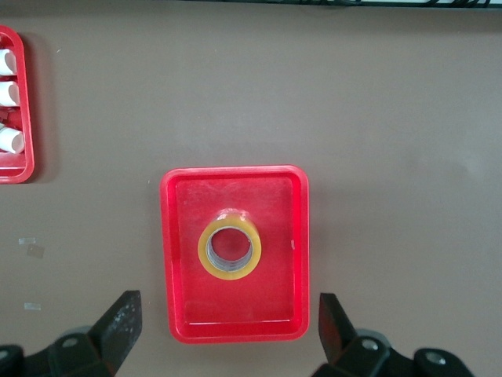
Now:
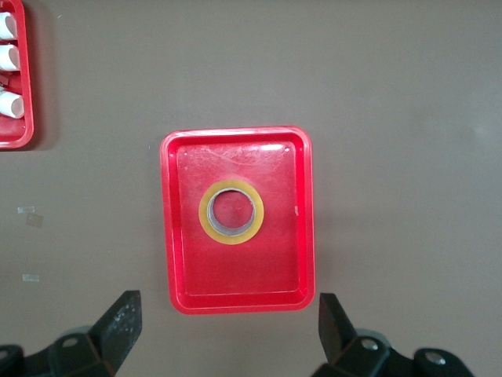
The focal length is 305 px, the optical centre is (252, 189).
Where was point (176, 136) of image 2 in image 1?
[176, 173]
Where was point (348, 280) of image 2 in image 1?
hidden
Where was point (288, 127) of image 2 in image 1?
[286, 166]
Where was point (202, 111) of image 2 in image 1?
[201, 147]
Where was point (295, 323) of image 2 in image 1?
[290, 351]
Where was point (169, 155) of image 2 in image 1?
[169, 190]
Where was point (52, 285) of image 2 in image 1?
[54, 314]
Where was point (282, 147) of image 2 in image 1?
[280, 183]
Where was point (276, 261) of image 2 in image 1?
[272, 292]
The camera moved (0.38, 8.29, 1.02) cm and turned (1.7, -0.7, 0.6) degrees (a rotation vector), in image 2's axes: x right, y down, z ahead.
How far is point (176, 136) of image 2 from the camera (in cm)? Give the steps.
In image 1: (176, 173)
Lens distortion: small
With the camera's turn undone = (176, 173) rotated by (-1.7, 0.7, -0.6) degrees = (180, 183)
Disparity in y = 183 - 136 = 47 px
Pixels from centre = 183 - 189 = -6 px
Depth = (focal length * move down - pixels from centre * move ahead) / disparity = (305 * 8.29 - (-6) * 1.02) / 47 = (2528.45 - (-6.12)) / 47 = 2534.57 / 47 = 53.9 cm
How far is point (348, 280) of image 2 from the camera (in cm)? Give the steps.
In image 1: hidden, so can't triangulate
Depth ≈ 58.0 cm
